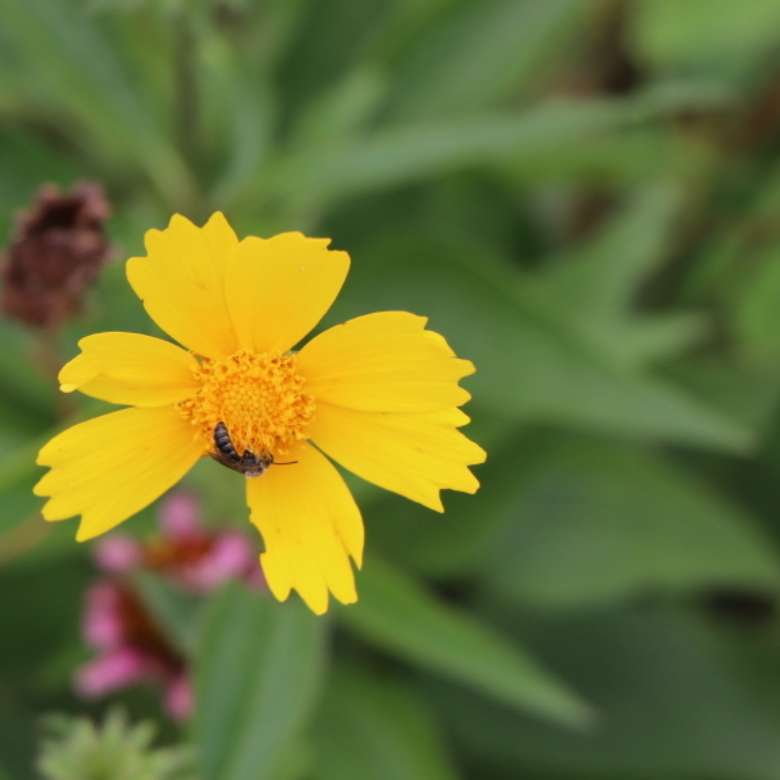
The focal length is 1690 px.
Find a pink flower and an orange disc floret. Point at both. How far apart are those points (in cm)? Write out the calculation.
Pink flower: at (127, 610), depth ≈ 22.8 cm
Orange disc floret: at (252, 401), depth ≈ 17.0 cm
Difference in the image plane ≈ 3.1 cm
Depth difference = 22.8 - 17.0 = 5.8 cm
Straight-line distance = √(difference in the image plane² + depth difference²) = √(3.1² + 5.8²) = 6.6 cm
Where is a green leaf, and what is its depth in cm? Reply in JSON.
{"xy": [469, 145], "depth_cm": 22.6}
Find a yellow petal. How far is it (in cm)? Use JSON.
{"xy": [400, 450], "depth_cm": 16.8}
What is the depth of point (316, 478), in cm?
17.3
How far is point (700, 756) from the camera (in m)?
0.263
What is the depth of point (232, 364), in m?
0.173
